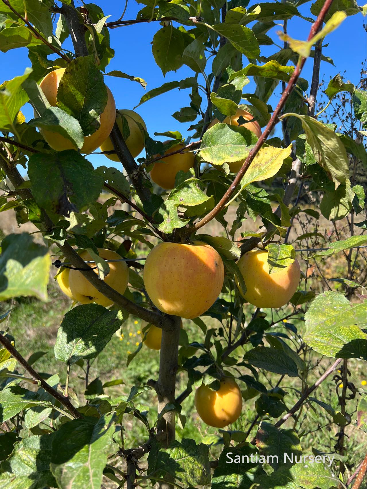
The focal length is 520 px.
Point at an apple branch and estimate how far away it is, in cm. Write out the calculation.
Pixel: (297, 161)
Opposite edges: (250, 249), (321, 24)
Size in pixels = sqrt((321 - 250)^2 + (249 - 24)^2) = 236 px
Real size ≈ 29.4 cm
Distance = focal length * real size / size in pixels = 520 * 29.4 / 236 = 64.8 cm
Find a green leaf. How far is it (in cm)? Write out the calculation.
Pixel: (83, 93)
Opposite edges: (78, 58), (89, 134)
Size in pixels = sqrt((89 - 78)^2 + (134 - 58)^2) = 77 px
Real size ≈ 6.6 cm
Distance = focal length * real size / size in pixels = 520 * 6.6 / 77 = 44.6 cm
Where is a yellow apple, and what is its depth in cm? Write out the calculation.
Pixel: (89, 140)
Opposite edges: (41, 81), (101, 143)
Size in pixels = sqrt((101 - 41)^2 + (143 - 81)^2) = 86 px
Real size ≈ 8.0 cm
Distance = focal length * real size / size in pixels = 520 * 8.0 / 86 = 48.4 cm
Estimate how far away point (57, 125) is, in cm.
41.9
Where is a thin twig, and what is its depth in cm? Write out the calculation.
Pixel: (308, 393)
Opposite edges: (276, 427), (341, 358)
Size in pixels = sqrt((341 - 276)^2 + (427 - 358)^2) = 95 px
Real size ≈ 11.4 cm
Distance = focal length * real size / size in pixels = 520 * 11.4 / 95 = 62.4 cm
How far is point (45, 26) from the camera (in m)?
0.524
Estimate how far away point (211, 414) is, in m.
0.713
